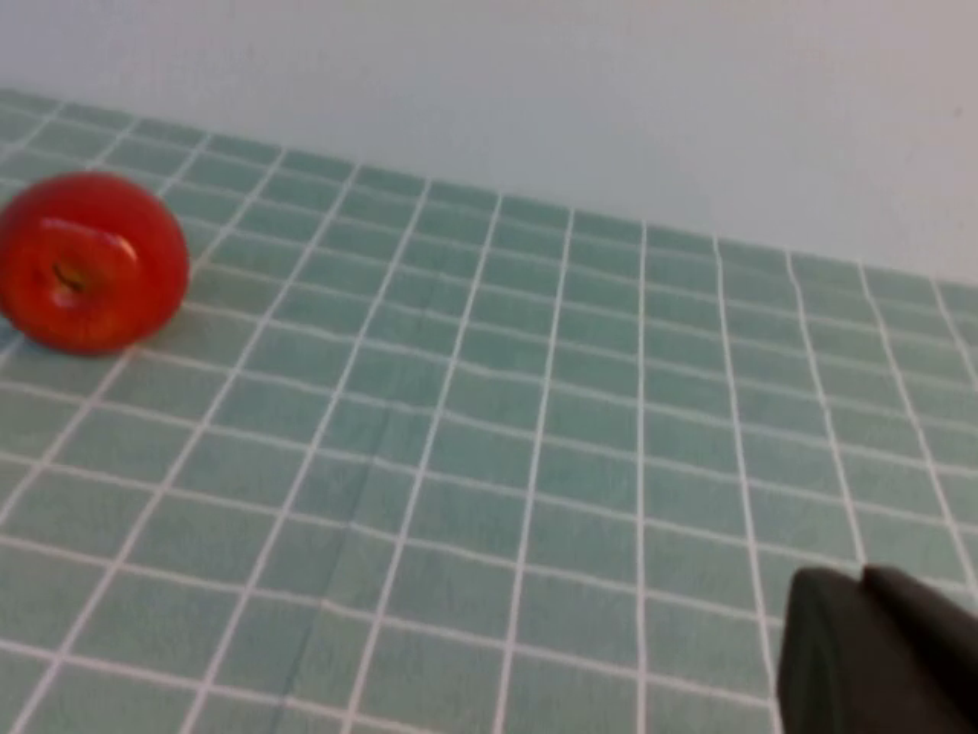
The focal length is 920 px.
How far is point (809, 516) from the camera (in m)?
0.430
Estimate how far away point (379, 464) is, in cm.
40.6
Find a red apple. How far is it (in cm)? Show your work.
Location: (90, 260)
Edges: (95, 172), (95, 355)
Size in pixels = 355 - 172 = 183 px
Actual size ~ 7.9 cm
Distance from the camera = focal length * actual size / size in pixels = 920 * 7.9 / 183 = 39.7 cm
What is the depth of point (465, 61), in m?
0.571
